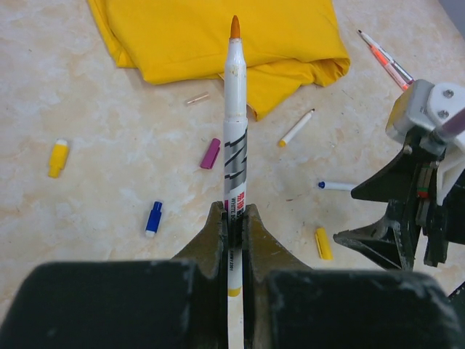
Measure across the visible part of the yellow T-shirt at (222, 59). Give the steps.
Actual size ≈ 32.1 cm
Edges: (114, 59), (349, 59)
Size in the image = 349 - 114 = 235 px
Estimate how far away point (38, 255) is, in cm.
27.6
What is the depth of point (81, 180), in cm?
30.6
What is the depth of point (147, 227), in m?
0.301
